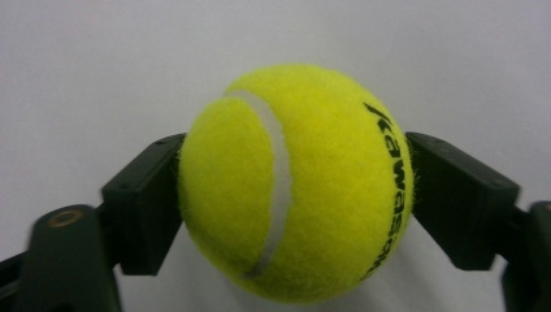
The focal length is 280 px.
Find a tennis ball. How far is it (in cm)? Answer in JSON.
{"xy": [295, 186], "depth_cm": 5.5}
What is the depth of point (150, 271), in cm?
7.2
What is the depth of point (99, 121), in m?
0.127
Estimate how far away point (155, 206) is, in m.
0.072
